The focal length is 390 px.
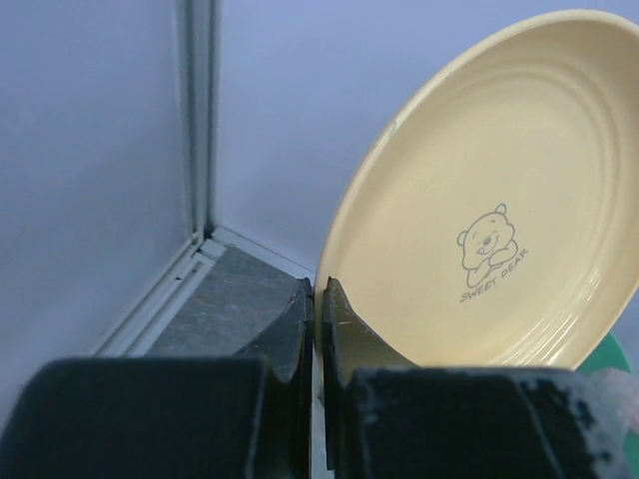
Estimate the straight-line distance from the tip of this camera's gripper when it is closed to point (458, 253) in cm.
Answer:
7.5

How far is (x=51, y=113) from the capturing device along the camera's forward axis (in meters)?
0.285

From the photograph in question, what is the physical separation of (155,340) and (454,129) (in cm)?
44.2

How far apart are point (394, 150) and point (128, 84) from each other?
306 mm

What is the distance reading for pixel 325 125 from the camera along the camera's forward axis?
420 mm

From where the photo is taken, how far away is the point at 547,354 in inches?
8.83

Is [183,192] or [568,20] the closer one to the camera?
[568,20]

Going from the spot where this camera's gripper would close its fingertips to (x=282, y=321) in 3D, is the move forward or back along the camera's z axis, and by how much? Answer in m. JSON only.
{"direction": "back", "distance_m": 0.047}

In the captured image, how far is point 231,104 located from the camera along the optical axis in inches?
17.71

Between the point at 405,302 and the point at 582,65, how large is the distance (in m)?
0.122

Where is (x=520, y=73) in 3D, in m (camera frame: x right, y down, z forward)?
(0.075, -0.064, 0.149)

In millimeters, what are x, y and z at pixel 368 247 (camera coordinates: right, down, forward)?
(17, 3, 153)

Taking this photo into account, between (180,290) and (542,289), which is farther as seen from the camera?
(180,290)

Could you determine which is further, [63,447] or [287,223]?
[287,223]

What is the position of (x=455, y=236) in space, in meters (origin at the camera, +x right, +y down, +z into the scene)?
(0.059, -0.002, 0.178)

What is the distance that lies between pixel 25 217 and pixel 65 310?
0.145 m

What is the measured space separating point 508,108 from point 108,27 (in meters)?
0.298

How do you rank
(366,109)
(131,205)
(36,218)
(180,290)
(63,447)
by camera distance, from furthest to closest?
1. (180,290)
2. (131,205)
3. (366,109)
4. (36,218)
5. (63,447)

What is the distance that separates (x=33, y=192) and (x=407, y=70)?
0.326 meters

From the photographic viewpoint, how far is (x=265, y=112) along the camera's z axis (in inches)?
17.29

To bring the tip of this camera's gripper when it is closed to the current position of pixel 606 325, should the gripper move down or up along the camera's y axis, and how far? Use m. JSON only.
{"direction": "down", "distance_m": 0.029}

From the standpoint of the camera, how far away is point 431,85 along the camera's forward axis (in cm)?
12.0

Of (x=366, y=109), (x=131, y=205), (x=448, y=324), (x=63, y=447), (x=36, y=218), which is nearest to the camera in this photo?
(x=63, y=447)

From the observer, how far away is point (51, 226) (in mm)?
336

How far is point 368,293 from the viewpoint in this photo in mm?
163

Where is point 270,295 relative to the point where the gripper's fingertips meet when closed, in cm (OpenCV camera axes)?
(-7.5, 5.8, 39.8)

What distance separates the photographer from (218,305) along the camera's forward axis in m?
0.520
